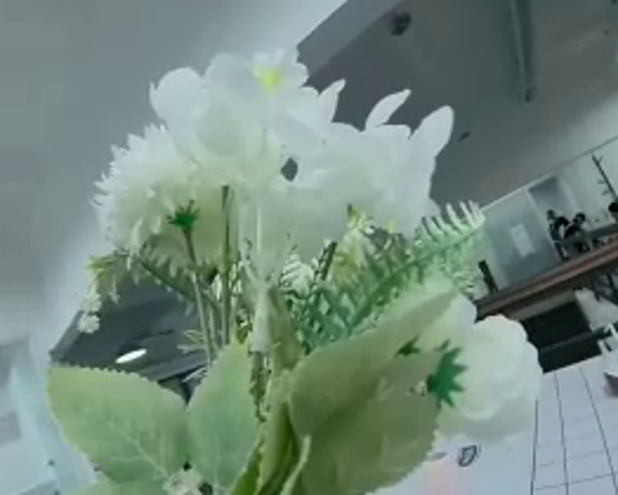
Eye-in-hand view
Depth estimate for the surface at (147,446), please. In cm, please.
The depth is 8.2 cm.
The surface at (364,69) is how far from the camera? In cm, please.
354.0 cm or so.
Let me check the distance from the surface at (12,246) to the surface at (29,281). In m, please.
Approximately 0.420 m.
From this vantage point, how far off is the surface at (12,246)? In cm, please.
Close to 298.4 cm.
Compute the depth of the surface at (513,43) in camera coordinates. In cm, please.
392.3 cm, roughly.
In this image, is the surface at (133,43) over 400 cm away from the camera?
no
